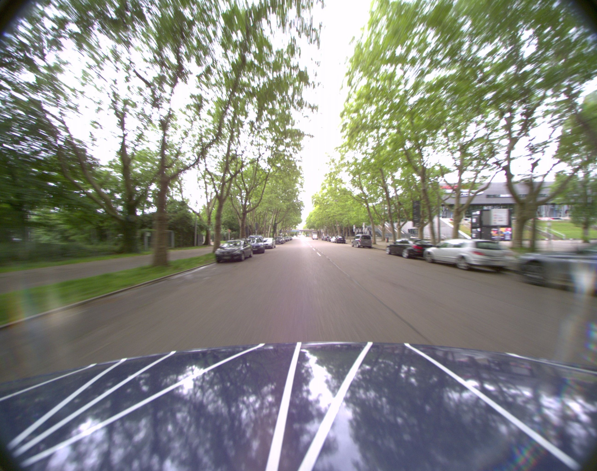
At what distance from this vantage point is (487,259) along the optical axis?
8717mm

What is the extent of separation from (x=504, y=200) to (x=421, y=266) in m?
69.5

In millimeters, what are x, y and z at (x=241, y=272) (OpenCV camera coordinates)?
(-2787, 1661, 10058)

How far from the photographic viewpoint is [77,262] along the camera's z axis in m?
13.0

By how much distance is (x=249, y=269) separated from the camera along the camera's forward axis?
10.7m

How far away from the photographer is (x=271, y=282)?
761 centimetres

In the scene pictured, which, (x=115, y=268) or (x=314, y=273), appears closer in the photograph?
(x=314, y=273)

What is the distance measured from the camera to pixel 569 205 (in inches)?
1268

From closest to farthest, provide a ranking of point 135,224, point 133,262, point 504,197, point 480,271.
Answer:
1. point 480,271
2. point 133,262
3. point 135,224
4. point 504,197

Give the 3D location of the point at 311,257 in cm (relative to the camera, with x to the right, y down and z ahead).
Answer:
(87, 139, 1501)

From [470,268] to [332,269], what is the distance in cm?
596

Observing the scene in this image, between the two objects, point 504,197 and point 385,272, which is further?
point 504,197

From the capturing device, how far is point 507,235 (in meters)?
42.0

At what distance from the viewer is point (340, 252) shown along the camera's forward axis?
748 inches

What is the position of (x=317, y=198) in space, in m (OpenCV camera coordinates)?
(4.96, -10.83, 57.16)

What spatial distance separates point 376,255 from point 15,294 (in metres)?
18.0

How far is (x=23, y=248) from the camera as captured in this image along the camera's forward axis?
13094 millimetres

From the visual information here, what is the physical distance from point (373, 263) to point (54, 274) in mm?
15329

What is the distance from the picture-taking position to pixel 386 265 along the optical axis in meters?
10.8

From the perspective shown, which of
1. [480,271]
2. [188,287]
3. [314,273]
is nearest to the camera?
[188,287]

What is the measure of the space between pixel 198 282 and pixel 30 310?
13.1 ft

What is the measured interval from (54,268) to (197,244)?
1849cm

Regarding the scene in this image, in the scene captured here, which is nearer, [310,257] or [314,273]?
[314,273]
